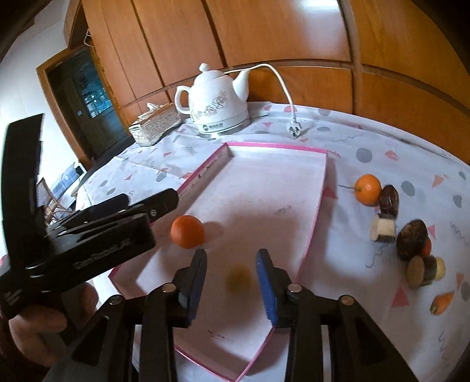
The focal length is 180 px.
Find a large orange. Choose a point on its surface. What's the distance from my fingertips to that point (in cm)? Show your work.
Where the fingertips would meet: pixel (232, 255), depth ≈ 12.9 cm
Large orange: pixel (186, 232), depth ≈ 18.9 cm
Ahead = object depth - fingertip depth = 18.9 - 12.9 = 6.0 cm
Right of the fingertips ≈ -4.8 cm
Down from the fingertips ≈ -0.7 cm
Distance = sqrt(ahead^2 + right^2 + down^2) = sqrt(6.0^2 + (-4.8)^2 + (-0.7)^2) = 7.7 cm
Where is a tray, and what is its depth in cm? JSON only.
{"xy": [255, 197], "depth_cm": 24.4}
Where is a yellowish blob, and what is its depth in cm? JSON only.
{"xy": [237, 280], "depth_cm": 16.9}
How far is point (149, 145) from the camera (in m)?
0.56
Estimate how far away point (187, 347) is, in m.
0.13
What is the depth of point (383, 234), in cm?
14.0
